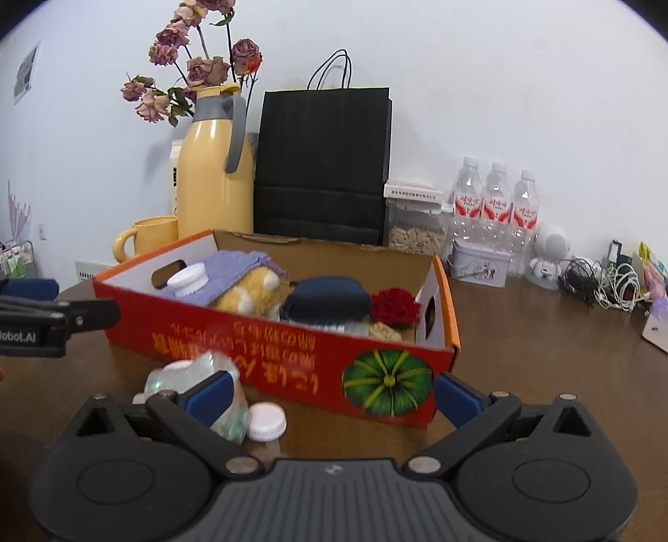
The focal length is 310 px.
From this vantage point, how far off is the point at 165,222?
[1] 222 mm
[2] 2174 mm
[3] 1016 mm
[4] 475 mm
4
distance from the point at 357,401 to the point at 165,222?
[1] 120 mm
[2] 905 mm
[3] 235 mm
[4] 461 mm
4
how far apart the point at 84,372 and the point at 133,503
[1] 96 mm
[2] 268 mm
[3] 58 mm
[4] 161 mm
2
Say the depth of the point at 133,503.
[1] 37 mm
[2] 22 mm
1
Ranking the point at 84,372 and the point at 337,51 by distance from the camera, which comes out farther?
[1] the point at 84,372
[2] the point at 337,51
2
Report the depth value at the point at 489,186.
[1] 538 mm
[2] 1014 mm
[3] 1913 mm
1
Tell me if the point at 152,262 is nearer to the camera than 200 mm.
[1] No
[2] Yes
1
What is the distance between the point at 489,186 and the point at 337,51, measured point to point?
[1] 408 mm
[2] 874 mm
1
